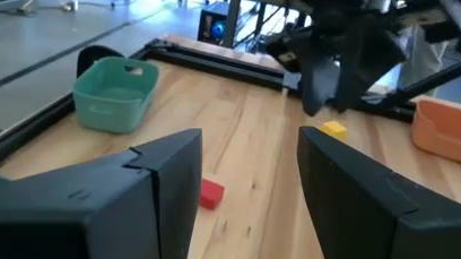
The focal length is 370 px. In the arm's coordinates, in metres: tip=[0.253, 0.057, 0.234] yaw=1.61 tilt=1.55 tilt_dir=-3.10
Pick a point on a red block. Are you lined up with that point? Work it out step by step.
Red block: pixel (212, 189)
Where the gripper would land if lowered straight down: below the picture
Offset right in the picture: about 0.022 m
Offset up in the picture: about 0.266 m
Picture right, in the arm's axes = (cos(yaw), sin(yaw)) = (cos(1.61), sin(1.61)) = (-0.039, 0.999)
Picture up, in the arm's axes = (-sin(yaw), cos(yaw)) = (-0.999, -0.039)
Move = offset right * picture right + offset up * picture up = 0.022 * (-0.039, 0.999) + 0.266 * (-0.999, -0.039) = (-0.267, 0.012) m
Goal = tip + move = (0.253, 0.057) + (-0.267, 0.012) = (-0.014, 0.069) m
Distance to move = sqrt((-0.267)^2 + 0.012^2) = 0.267 m
Lined up (within 0.02 m)? 0.267 >= 0.02, so no
